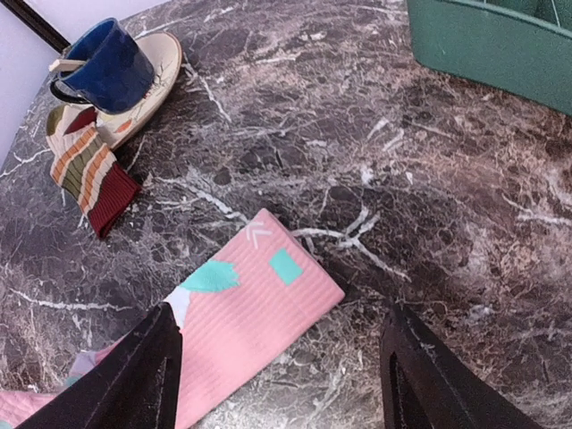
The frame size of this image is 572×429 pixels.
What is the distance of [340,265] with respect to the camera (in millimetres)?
195

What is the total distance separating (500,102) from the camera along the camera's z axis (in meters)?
0.189

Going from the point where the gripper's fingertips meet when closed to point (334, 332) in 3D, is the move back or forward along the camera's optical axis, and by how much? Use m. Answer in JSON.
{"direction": "forward", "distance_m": 0.101}

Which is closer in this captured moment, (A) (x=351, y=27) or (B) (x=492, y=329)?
(B) (x=492, y=329)

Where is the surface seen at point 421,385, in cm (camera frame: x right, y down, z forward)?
(3.2, 3.8, 5.6)

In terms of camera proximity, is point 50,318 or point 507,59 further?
point 50,318

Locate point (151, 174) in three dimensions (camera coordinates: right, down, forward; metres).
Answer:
(-0.121, -0.039, 0.278)

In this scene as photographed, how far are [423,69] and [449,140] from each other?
0.244 ft

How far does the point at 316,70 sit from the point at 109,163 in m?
0.216

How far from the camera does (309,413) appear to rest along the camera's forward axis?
0.551ft

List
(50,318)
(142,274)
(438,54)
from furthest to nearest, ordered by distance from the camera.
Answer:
1. (50,318)
2. (142,274)
3. (438,54)

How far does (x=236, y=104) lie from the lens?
10.66 inches

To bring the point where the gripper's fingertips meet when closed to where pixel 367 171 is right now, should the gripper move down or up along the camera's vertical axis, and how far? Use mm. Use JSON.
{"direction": "up", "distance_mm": 61}

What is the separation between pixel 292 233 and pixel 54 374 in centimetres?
30.7

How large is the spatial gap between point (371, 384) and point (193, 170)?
0.218 meters

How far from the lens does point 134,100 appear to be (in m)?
0.305

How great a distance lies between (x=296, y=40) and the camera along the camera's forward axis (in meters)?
0.277

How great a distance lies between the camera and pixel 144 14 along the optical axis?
43.3 centimetres

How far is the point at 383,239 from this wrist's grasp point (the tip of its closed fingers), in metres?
0.130

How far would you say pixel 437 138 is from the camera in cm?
19.9

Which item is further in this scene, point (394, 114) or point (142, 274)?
point (142, 274)

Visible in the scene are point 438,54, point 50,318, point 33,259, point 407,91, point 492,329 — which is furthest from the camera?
point 33,259

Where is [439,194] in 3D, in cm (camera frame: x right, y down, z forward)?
(10.9, -1.4, 18.7)

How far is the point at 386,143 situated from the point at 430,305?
11.7 centimetres

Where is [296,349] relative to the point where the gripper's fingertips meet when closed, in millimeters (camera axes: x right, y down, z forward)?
(11, 57, 105)

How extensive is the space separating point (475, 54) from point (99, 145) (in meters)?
0.353

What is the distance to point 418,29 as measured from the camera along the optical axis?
18.2cm
